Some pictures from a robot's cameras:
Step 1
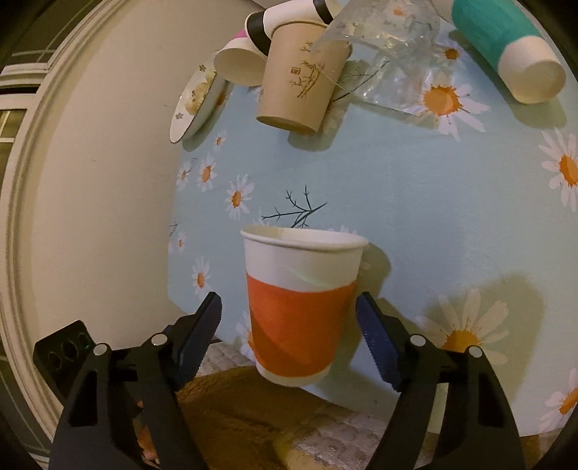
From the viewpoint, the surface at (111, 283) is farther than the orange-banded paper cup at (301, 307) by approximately four hundred sixteen millimetres.
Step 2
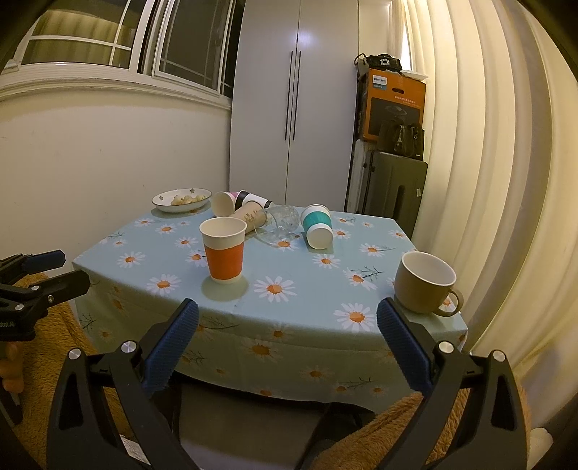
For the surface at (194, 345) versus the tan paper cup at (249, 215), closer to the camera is the surface at (194, 345).
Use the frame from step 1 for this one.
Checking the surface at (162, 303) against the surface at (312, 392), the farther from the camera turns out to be the surface at (162, 303).
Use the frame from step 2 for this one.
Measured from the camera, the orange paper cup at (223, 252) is three hundred twelve millimetres away.
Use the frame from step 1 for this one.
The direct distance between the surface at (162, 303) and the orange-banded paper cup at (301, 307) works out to seven hundred fifteen millimetres.
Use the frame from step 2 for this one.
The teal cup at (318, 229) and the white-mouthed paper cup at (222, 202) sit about two hundred eighty-five millimetres from each other.
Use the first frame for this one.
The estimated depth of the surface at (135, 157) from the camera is five hundred fifty-one millimetres.
